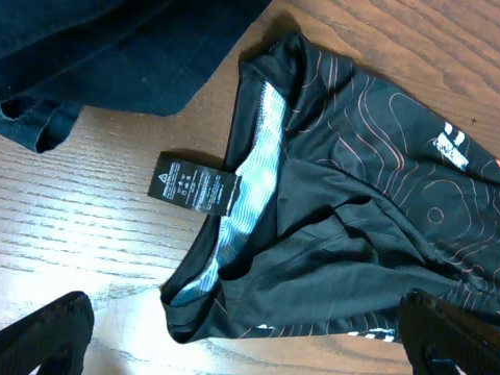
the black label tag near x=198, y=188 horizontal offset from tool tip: Left: 0.030 meters.
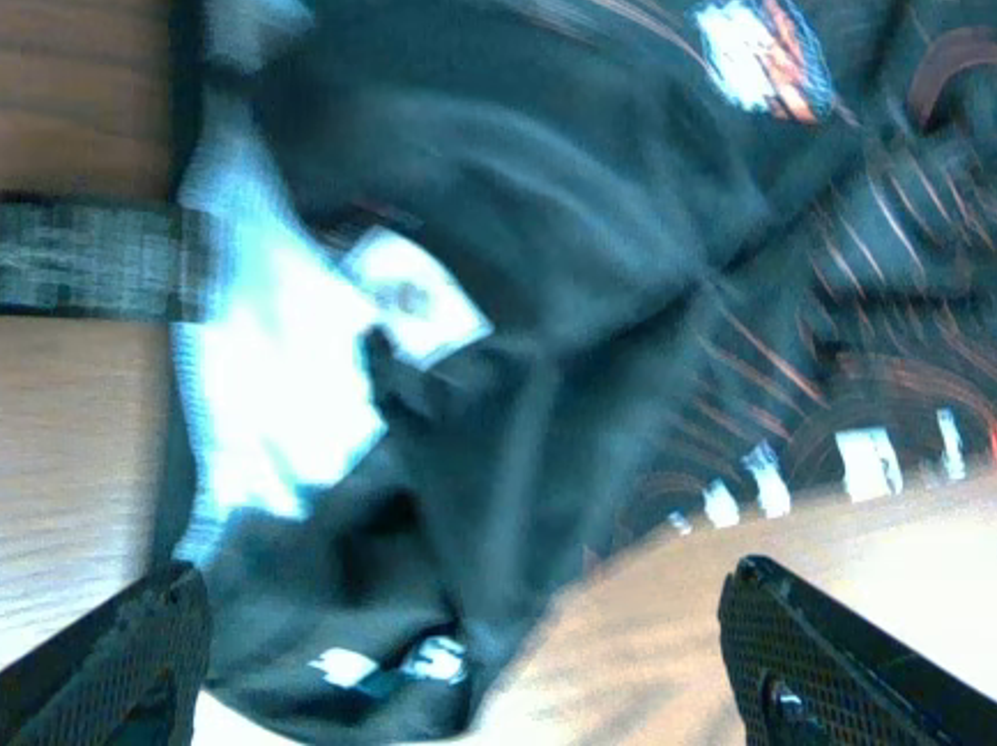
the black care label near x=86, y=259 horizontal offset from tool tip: Left: 0.093 meters.
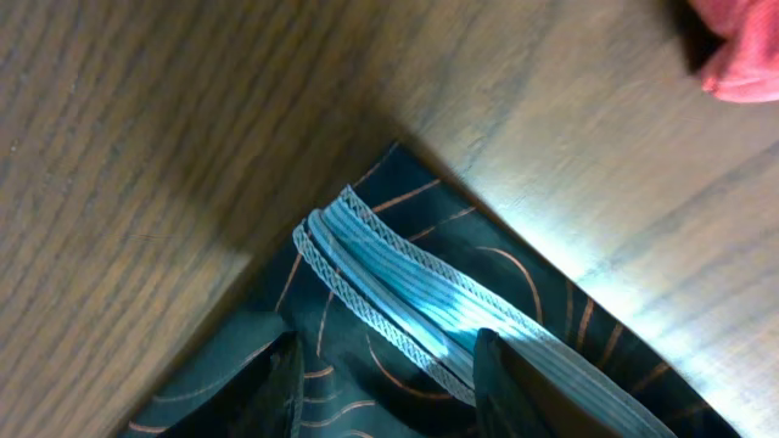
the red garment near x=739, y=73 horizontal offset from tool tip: Right: 0.072 meters.
